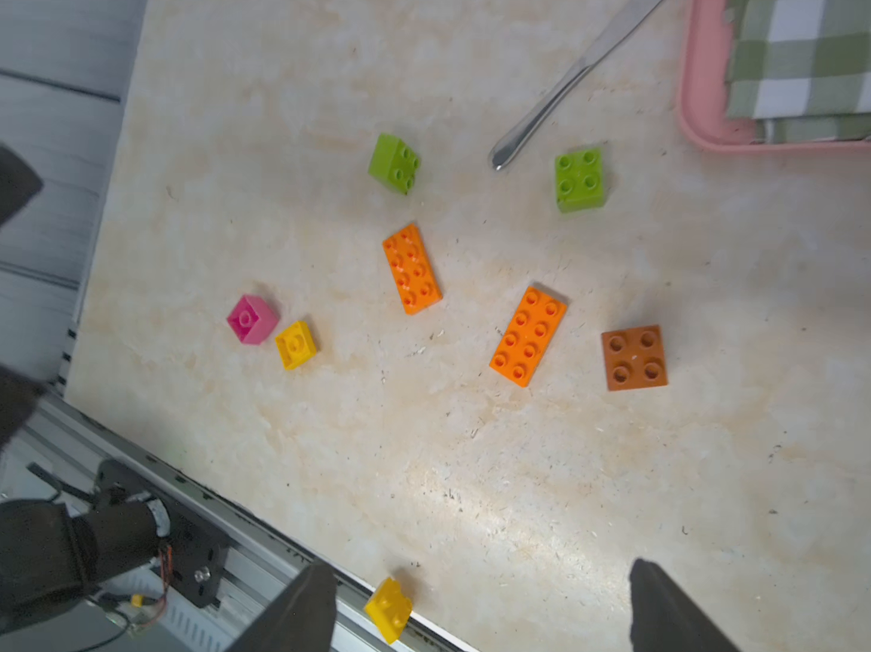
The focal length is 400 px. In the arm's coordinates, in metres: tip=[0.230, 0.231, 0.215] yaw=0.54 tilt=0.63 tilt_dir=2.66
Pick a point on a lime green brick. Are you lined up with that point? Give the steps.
Lime green brick: at (393, 165)
Where the gripper would land if it went straight down: (587, 438)
Error right in the picture ≈ -0.144 m
Error up in the picture ≈ 0.192 m
Picture right, in the arm's axes = (cos(yaw), sin(yaw)) = (cos(0.54), sin(0.54)) = (0.858, 0.514)
Picture up, in the arm's axes = (-sin(yaw), cos(yaw)) = (-0.514, 0.858)
Move = error right × picture right + error up × picture up = -0.144 × (0.858, 0.514) + 0.192 × (-0.514, 0.858) = (-0.222, 0.091) m
Goal = tip + move = (0.230, 0.231) + (-0.222, 0.091) = (0.008, 0.322) m
Length of the move = √((-0.222)² + 0.091²) = 0.240 m
Lined up (within 0.02 m)? 0.240 ≥ 0.02, so no
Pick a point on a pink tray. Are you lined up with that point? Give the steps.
Pink tray: at (715, 133)
Where the gripper would land if it went straight down: (587, 438)
Error right in the picture ≈ 0.083 m
Error up in the picture ≈ 0.188 m
Picture right, in the arm's axes = (cos(yaw), sin(yaw)) = (cos(0.54), sin(0.54)) = (0.858, 0.514)
Picture up, in the arm's axes = (-sin(yaw), cos(yaw)) = (-0.514, 0.858)
Move = error right × picture right + error up × picture up = 0.083 × (0.858, 0.514) + 0.188 × (-0.514, 0.858) = (-0.025, 0.204) m
Goal = tip + move = (0.230, 0.231) + (-0.025, 0.204) = (0.205, 0.435) m
Length of the move = √((-0.025)² + 0.204²) = 0.206 m
Lined up (within 0.02 m)? 0.206 ≥ 0.02, so no
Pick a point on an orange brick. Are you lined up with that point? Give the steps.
Orange brick: at (540, 312)
Where the gripper would land if it went straight down: (587, 438)
Error right in the picture ≈ -0.031 m
Error up in the picture ≈ 0.083 m
Picture right, in the arm's axes = (cos(yaw), sin(yaw)) = (cos(0.54), sin(0.54)) = (0.858, 0.514)
Picture up, in the arm's axes = (-sin(yaw), cos(yaw)) = (-0.514, 0.858)
Move = error right × picture right + error up × picture up = -0.031 × (0.858, 0.514) + 0.083 × (-0.514, 0.858) = (-0.069, 0.055) m
Goal = tip + move = (0.230, 0.231) + (-0.069, 0.055) = (0.161, 0.286) m
Length of the move = √((-0.069)² + 0.055²) = 0.088 m
Lined up (within 0.02 m)? 0.088 ≥ 0.02, so no
